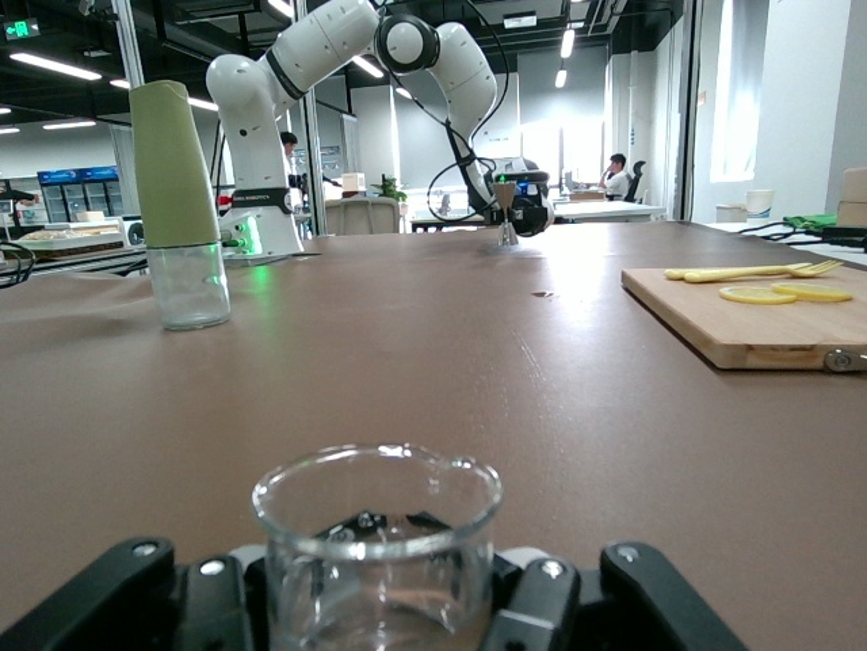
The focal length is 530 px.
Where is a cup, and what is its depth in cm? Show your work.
Pixel: (381, 555)
Edge pixels: (267, 547), (492, 547)
Size in pixels = 492 - 267 = 225 px
True size: about 4.9 cm
Depth = focal length * true size / size in pixels = 530 * 4.9 / 225 = 11.5 cm
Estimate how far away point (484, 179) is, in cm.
105.2
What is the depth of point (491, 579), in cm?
11.8
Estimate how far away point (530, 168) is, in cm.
103.9
